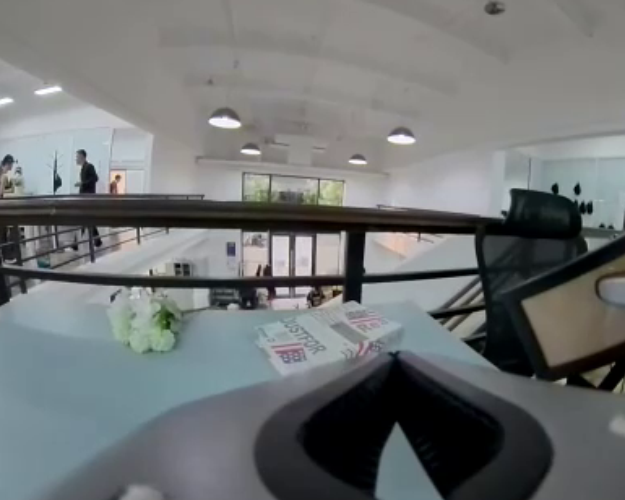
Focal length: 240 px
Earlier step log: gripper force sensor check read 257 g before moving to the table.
- Please tell me the depth of the surface at (x=367, y=109) as seen from the camera.
- ~4.75 m
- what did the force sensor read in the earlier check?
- The force sensor read 257 g in the earlier check.
- Range to the black railing at (x=185, y=211)?
- ~0.65 m
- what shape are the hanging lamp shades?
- domed, like half spheres
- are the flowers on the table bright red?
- No, the flowers are white with a bit of pale green.
- Next, the distance between the surface at (x=325, y=124) and the black railing at (x=185, y=211).
- ~5.70 m
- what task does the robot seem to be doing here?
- It's not clear from this frame, but the gripper is over a table with a printed item and flowers on it, so it may be some tabletop handling.
